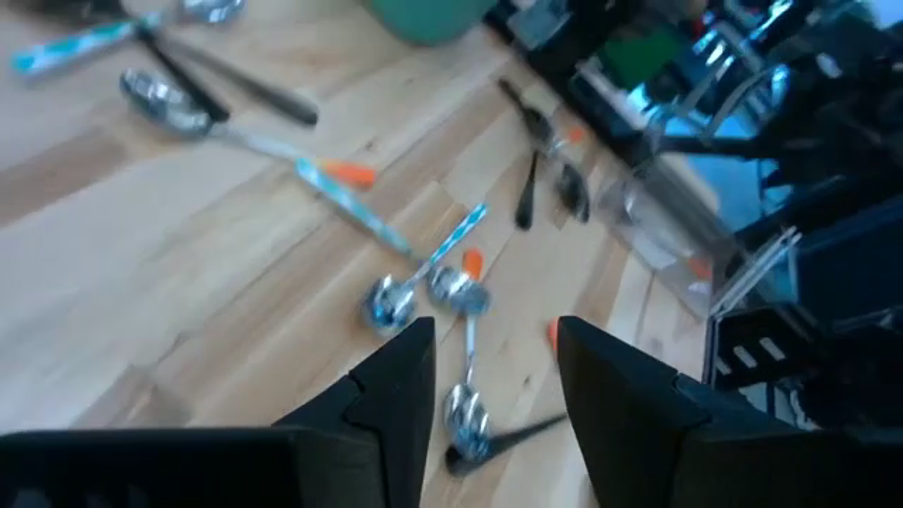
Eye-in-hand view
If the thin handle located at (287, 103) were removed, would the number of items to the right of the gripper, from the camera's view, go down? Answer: no
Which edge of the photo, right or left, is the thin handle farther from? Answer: right
